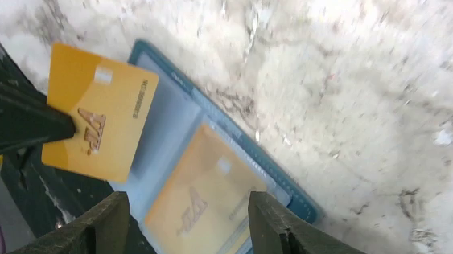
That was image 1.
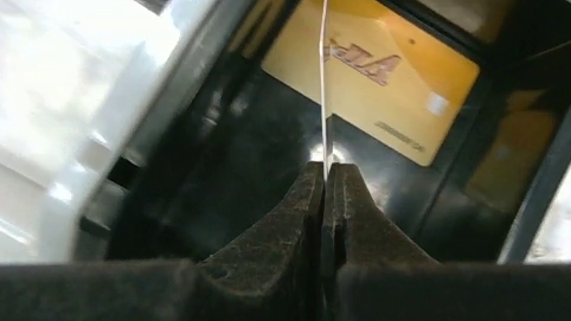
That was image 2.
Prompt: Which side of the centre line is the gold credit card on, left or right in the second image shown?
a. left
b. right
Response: b

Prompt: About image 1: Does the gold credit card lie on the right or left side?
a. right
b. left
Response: b

